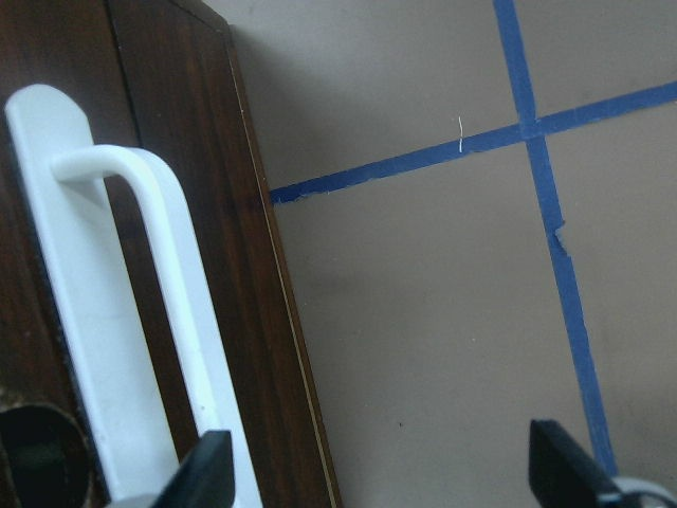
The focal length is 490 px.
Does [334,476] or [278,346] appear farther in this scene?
[334,476]

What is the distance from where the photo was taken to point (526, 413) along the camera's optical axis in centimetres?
28.1

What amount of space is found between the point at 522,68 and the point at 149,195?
0.209 m

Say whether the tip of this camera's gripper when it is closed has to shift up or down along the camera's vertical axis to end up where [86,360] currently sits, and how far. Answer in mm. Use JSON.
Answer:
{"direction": "up", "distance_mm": 29}

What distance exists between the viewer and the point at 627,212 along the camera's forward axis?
0.838 ft

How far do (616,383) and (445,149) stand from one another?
15.9 centimetres

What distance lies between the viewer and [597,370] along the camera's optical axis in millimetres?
269

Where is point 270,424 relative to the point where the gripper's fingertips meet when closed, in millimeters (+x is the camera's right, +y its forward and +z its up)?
(-48, 84, -27)

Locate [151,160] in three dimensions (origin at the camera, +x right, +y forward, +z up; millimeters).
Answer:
(-55, 138, 26)

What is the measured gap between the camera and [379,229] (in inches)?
11.30

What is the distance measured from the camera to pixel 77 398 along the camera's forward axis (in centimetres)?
13.6

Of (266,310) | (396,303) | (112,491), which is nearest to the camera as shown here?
(112,491)

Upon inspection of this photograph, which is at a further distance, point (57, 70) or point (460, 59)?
point (460, 59)

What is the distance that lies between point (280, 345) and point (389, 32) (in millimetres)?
185

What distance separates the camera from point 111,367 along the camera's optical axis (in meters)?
0.144

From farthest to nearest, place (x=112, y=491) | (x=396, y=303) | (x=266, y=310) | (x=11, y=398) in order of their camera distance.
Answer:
(x=396, y=303)
(x=266, y=310)
(x=112, y=491)
(x=11, y=398)

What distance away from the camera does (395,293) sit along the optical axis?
0.950ft

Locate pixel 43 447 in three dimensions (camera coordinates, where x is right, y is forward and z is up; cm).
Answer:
(-7.7, 12.5, -5.0)

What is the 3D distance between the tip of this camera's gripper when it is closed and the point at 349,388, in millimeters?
147

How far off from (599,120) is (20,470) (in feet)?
0.912

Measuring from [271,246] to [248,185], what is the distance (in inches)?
1.49

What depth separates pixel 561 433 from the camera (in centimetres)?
13.3

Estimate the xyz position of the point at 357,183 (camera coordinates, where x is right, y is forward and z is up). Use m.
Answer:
(0.007, 0.287, 0.039)

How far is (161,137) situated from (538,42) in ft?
0.639

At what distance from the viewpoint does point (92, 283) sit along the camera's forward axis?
0.142 meters

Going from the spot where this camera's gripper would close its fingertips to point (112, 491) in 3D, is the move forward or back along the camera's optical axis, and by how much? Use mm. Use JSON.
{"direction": "back", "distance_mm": 21}

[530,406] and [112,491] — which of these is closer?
[112,491]
